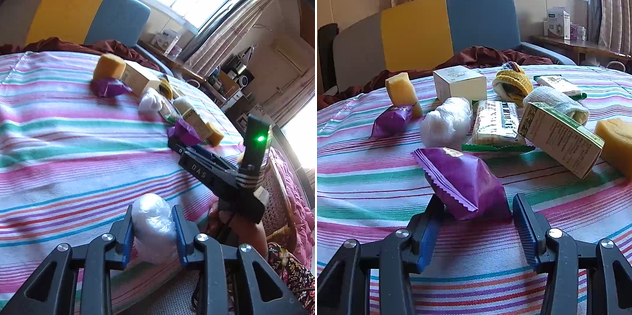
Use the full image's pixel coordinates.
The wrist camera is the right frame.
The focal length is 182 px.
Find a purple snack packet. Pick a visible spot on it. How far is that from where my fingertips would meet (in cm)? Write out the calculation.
Where the fingertips would meet: at (478, 201), depth ≈ 12.9 cm
Purple snack packet: at (460, 177), depth ≈ 9.5 cm
Ahead = object depth - fingertip depth = 9.5 - 12.9 = -3.4 cm
Right of the fingertips ≈ -1.0 cm
Down from the fingertips ≈ -2.2 cm
Distance = √(ahead² + right² + down²) = √((-3.4)² + (-1.0)² + (-2.2)²) = 4.2 cm
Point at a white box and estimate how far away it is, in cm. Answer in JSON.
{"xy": [459, 84], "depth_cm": 22.0}
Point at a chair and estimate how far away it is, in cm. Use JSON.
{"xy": [449, 26], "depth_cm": 77.5}
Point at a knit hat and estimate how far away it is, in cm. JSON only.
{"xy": [512, 84], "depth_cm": 24.6}
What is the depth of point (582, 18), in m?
1.016
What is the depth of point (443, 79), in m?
0.237
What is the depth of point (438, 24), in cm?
76.2
